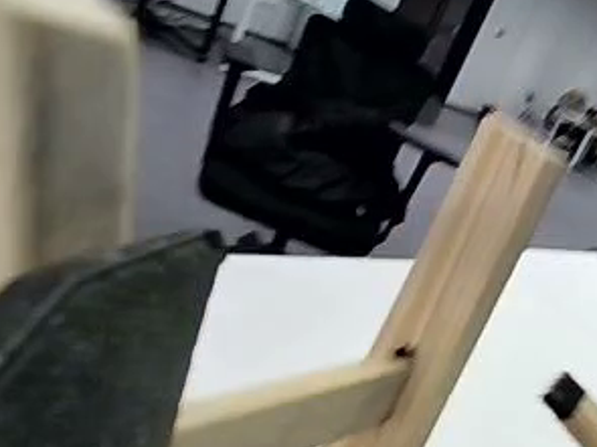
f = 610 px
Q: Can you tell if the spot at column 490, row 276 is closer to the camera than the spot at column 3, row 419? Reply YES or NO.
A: NO
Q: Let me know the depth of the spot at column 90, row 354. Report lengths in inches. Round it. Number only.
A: 3
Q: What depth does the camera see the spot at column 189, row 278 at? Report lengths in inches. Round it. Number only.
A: 4
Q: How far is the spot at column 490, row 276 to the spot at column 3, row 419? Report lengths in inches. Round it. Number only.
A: 7
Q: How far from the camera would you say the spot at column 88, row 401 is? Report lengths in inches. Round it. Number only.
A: 3
